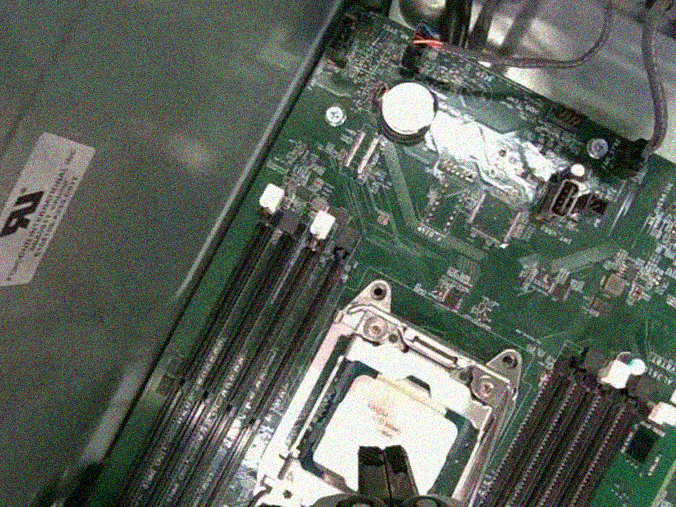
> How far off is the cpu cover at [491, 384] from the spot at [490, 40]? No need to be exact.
140 millimeters
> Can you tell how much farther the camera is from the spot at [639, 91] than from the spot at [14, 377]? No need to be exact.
91 millimeters
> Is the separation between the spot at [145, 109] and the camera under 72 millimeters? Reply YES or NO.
NO
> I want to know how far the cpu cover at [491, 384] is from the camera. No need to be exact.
186 millimeters
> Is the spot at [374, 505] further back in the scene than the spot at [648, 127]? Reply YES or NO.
NO
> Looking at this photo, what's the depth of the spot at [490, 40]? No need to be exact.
213 millimeters
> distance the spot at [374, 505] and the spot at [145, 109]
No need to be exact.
98 millimeters
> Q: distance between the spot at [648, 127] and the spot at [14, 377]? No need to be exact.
233 millimeters
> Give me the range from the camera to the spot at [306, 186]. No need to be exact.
199 millimeters
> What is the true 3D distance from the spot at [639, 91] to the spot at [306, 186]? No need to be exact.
141 millimeters
